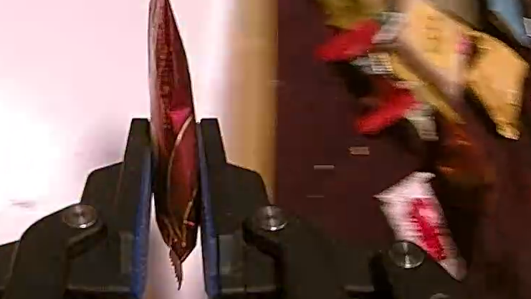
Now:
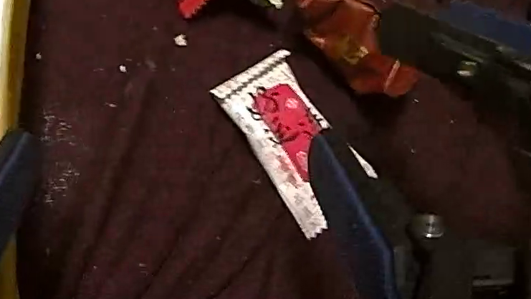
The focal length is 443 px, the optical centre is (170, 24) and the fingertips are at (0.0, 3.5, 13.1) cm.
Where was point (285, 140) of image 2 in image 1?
[423, 239]
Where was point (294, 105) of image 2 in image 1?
[431, 215]
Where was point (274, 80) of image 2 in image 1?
[418, 194]
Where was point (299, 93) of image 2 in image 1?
[437, 207]
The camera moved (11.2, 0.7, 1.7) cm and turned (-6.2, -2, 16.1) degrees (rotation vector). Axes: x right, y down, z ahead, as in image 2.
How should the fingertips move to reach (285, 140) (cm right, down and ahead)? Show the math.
Match in image 1: (423, 239)
Lens distortion: too large to triangulate
Depth by eye ~ 16.3 cm
Right of the camera ~ 4.4 cm
Down from the camera ~ 4.5 cm
Offset = (right, down, depth) - fingertips = (4.4, 4.5, 16.3) - (0.0, 3.5, 13.1) = (4.4, 1.0, 3.2) cm
Would closing now pinch that exact spot? no
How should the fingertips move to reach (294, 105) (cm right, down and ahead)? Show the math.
Match in image 1: (431, 215)
Lens distortion: too large to triangulate
Depth by eye ~ 17.0 cm
Right of the camera ~ 4.9 cm
Down from the camera ~ 3.2 cm
Offset = (right, down, depth) - fingertips = (4.9, 3.2, 17.0) - (0.0, 3.5, 13.1) = (4.9, -0.3, 3.9) cm
Would closing now pinch that exact spot? no
